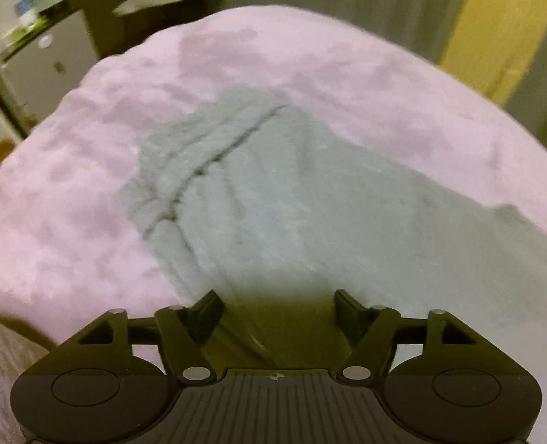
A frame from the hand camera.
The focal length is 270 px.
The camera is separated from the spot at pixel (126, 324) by 8.0 cm.
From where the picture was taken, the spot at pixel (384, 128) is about 28.8 cm away.
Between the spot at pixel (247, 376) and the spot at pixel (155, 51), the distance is 46.9 cm.
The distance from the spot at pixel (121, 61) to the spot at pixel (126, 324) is 44.5 cm.
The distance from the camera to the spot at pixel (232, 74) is 31.4 cm.
